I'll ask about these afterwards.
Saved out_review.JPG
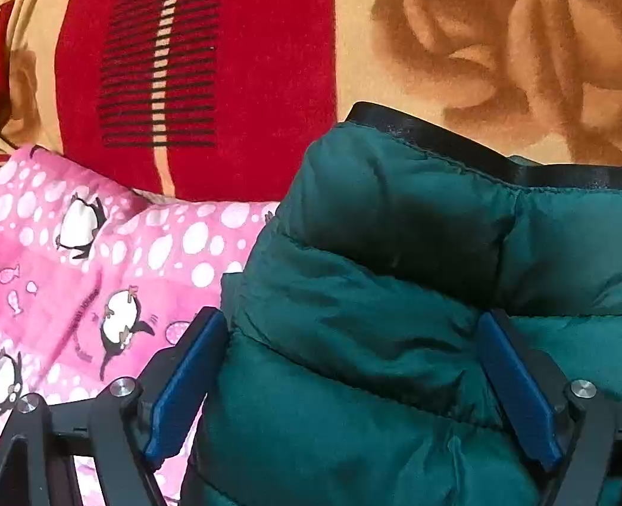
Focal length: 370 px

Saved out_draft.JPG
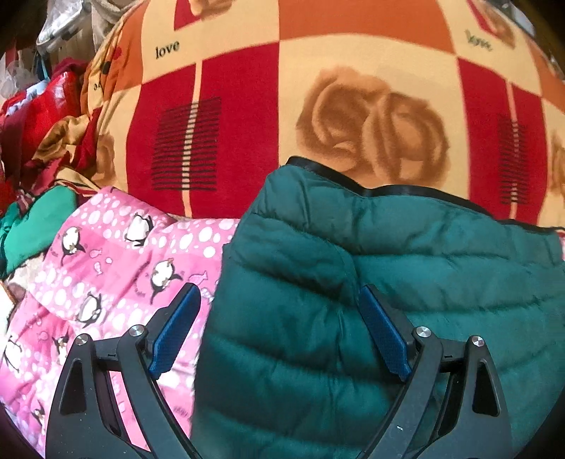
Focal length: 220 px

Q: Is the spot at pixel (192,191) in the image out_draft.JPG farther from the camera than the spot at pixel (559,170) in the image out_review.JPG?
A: Yes
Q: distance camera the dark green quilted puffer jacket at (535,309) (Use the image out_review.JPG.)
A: Around 11.1 centimeters
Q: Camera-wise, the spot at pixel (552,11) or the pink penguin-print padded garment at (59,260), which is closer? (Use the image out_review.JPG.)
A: The spot at pixel (552,11)
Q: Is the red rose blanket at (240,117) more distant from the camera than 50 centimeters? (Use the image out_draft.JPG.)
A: No
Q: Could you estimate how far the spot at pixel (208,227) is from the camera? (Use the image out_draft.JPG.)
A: Around 25.7 centimeters
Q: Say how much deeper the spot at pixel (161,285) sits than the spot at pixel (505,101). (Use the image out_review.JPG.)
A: Around 3.2 centimeters
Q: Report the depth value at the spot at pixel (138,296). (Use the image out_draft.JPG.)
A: Around 19.8 centimeters
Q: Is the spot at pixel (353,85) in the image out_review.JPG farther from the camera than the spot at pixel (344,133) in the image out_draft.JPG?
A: No
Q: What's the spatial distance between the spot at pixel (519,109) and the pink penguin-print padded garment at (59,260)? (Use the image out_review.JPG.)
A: Around 33.6 centimeters
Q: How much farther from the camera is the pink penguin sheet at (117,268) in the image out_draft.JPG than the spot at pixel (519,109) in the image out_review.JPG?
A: 5.2 centimeters
